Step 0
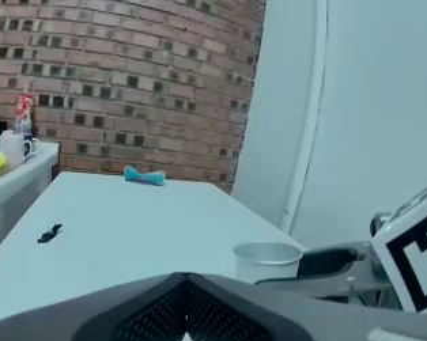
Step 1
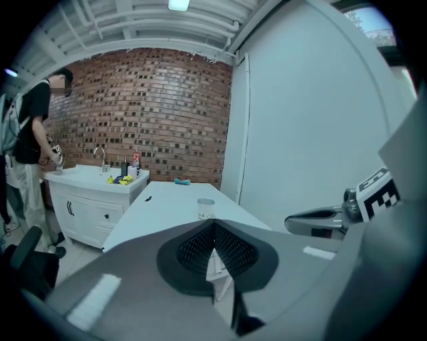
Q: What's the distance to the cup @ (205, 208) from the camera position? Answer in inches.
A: It's roughly 14.4in from the lens.
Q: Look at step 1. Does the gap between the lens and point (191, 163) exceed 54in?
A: no
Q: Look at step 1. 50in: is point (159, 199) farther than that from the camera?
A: no
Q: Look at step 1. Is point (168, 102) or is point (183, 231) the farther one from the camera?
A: Point (168, 102), by depth.
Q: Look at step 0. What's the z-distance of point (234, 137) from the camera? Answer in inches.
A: It's roughly 39.9in from the lens.
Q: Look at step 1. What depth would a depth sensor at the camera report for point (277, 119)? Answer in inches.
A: Close to 22.0in.
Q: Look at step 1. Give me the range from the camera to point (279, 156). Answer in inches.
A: About 21.8in from the camera.
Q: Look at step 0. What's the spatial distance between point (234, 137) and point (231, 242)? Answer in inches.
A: Around 26.7in.
